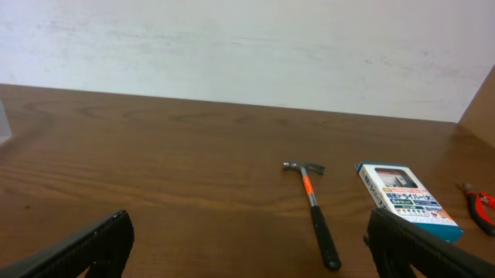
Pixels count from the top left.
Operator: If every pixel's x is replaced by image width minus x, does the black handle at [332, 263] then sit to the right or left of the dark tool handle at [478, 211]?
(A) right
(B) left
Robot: A
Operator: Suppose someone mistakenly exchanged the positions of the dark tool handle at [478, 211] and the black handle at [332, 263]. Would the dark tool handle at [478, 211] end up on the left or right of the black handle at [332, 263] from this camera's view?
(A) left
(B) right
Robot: A
